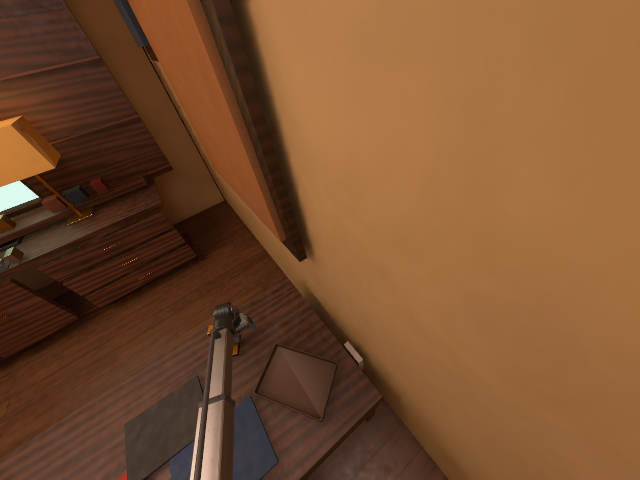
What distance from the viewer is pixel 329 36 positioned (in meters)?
0.367

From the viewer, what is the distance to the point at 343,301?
1.066 meters

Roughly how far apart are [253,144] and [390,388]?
1258mm

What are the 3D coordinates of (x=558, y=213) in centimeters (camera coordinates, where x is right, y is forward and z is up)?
(24.6, 24.3, 2.7)

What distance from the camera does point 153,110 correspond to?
2375 mm

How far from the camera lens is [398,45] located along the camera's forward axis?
0.946 feet

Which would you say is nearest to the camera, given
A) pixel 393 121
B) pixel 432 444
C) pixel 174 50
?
pixel 393 121

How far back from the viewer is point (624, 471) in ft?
1.097

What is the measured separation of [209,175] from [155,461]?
2.771m

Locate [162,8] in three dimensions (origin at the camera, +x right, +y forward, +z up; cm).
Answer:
(-45.2, 67.6, 66.4)

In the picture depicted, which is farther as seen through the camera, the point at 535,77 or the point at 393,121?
the point at 393,121

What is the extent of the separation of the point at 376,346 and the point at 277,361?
0.523 m

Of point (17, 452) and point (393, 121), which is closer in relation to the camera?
point (393, 121)

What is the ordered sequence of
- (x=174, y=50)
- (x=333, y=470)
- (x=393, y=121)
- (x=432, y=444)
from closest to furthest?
1. (x=393, y=121)
2. (x=174, y=50)
3. (x=432, y=444)
4. (x=333, y=470)

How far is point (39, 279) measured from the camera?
8.356 ft

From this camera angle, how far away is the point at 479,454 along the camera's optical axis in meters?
0.709

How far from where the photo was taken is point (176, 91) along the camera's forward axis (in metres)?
1.257

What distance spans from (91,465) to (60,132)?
219.3 cm

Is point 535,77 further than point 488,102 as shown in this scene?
No

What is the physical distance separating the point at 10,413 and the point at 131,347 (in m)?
0.822

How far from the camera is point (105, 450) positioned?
1.051 meters

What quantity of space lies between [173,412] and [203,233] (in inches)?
81.90

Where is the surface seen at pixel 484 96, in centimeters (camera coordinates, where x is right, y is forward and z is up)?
(17.0, 24.4, 14.8)
